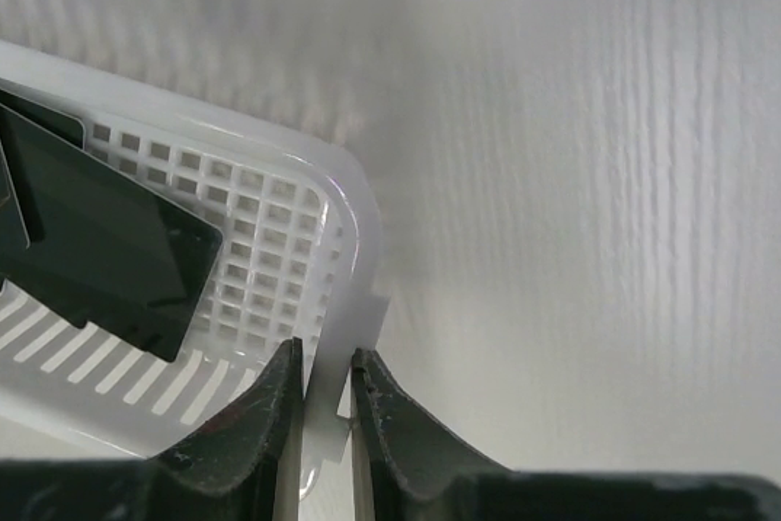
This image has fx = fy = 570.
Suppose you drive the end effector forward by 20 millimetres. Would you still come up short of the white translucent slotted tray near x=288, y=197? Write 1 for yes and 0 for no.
1
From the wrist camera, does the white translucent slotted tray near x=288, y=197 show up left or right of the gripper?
left
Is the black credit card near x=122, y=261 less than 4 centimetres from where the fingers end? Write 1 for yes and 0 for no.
0
